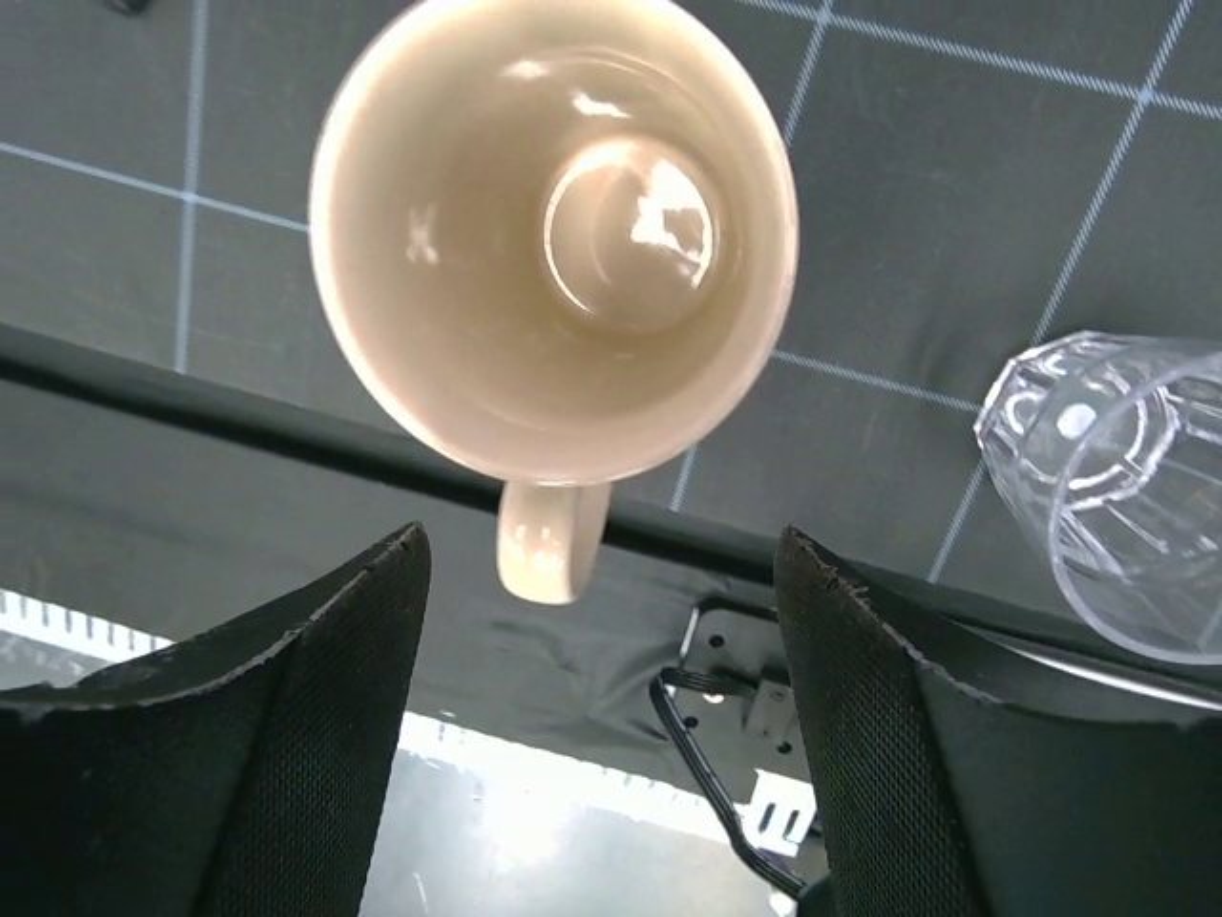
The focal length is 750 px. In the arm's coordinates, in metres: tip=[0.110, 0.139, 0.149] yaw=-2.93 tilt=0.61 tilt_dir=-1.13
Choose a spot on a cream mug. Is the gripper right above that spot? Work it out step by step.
Cream mug: pixel (554, 201)
Going straight down, the gripper lands at: (666, 404)
Error right in the image ≈ -0.039 m
Error up in the image ≈ 0.072 m
Image right, in the arm's axes = (cos(yaw), sin(yaw)) = (cos(-2.93), sin(-2.93)) = (-0.978, -0.210)
Image up, in the arm's axes = (-sin(yaw), cos(yaw)) = (0.210, -0.978)
Move = error right * image right + error up * image up = -0.039 * (-0.978, -0.210) + 0.072 * (0.210, -0.978) = (0.053, -0.062) m
Goal = tip + move = (0.110, 0.139) + (0.053, -0.062) = (0.163, 0.077) m
Distance to move = sqrt(0.053^2 + (-0.062)^2) = 0.082 m
Lined up (within 0.02 m)? 0.082 >= 0.02, so no
